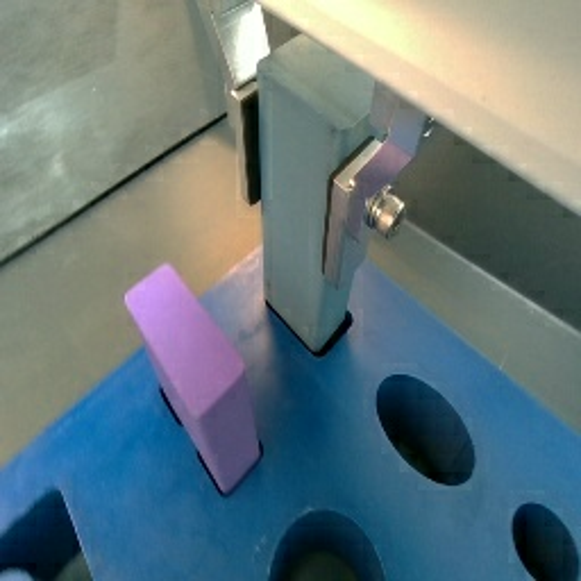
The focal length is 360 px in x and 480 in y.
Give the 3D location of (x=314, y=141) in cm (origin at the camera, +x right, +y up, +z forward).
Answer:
(1.0, 3.6, 11.5)

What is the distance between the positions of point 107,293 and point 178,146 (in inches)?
6.24

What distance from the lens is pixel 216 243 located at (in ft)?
0.981

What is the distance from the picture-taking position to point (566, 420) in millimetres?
209

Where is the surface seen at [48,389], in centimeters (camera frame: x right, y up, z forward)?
(-15.8, -5.0, 23.5)

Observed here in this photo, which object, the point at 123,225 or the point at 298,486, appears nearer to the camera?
the point at 298,486

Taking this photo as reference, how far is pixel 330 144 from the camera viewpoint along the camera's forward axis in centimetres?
11.0

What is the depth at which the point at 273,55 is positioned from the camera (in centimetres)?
12.0

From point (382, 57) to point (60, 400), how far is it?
248 mm

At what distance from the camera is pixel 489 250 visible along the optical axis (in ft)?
0.853

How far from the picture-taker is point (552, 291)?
0.239 metres

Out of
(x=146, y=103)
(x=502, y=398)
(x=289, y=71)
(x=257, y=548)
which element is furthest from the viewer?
(x=146, y=103)

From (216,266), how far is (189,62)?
20.6 cm

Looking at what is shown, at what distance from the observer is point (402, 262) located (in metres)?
0.278

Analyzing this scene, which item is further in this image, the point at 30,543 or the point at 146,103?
the point at 146,103

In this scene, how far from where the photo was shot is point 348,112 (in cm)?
10.8

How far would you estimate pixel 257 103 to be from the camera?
0.420 feet

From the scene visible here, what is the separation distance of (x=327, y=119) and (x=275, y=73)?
23mm

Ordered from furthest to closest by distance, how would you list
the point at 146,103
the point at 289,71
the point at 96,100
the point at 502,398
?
the point at 146,103 → the point at 96,100 → the point at 502,398 → the point at 289,71

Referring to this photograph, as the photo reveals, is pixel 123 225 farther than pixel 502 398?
Yes

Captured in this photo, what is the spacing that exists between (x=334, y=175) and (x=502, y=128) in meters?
0.059

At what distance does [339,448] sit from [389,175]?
0.305ft

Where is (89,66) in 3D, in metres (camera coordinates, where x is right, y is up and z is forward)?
(-0.187, 0.161, 0.337)
